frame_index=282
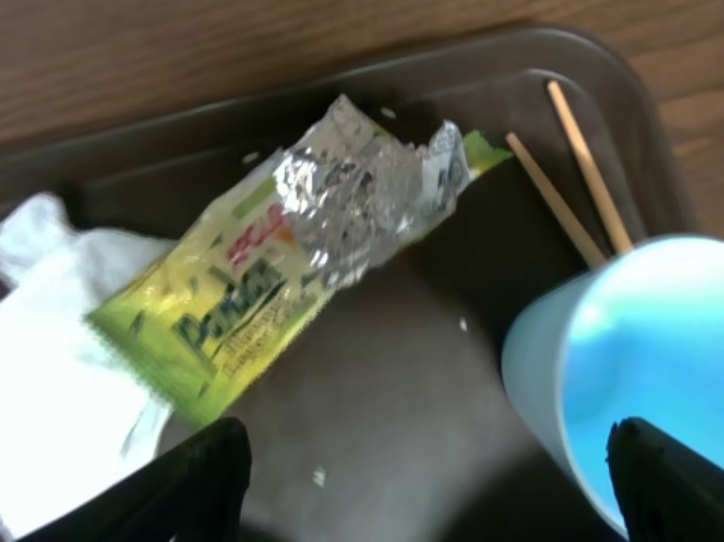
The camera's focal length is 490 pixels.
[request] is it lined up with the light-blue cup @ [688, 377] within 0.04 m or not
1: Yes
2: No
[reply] 2
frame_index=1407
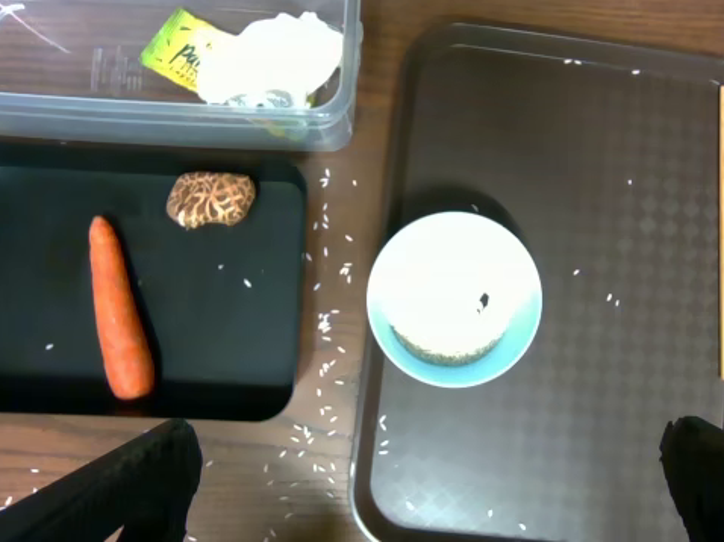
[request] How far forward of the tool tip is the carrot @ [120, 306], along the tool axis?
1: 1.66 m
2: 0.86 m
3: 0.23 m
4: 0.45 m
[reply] 3
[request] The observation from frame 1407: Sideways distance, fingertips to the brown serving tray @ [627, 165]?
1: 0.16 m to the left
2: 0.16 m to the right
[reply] 2
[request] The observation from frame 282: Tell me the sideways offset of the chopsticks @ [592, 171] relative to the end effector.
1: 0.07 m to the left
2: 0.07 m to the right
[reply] 2
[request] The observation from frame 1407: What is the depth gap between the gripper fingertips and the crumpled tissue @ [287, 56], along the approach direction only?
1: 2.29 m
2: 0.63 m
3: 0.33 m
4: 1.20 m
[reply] 3
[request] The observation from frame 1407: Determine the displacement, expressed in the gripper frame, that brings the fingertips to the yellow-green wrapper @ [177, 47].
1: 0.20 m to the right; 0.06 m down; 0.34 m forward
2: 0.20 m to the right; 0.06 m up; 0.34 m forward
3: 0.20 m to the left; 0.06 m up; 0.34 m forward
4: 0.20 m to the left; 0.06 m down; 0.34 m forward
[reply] 3
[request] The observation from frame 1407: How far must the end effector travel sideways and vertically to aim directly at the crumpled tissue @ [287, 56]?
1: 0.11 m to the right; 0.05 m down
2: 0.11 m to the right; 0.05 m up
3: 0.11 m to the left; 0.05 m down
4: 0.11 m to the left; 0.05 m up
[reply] 4
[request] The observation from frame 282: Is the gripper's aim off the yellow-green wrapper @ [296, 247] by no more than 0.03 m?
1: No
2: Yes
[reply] 1
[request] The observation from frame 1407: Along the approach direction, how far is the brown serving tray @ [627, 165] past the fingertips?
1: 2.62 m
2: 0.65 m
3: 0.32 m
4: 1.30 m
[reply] 3
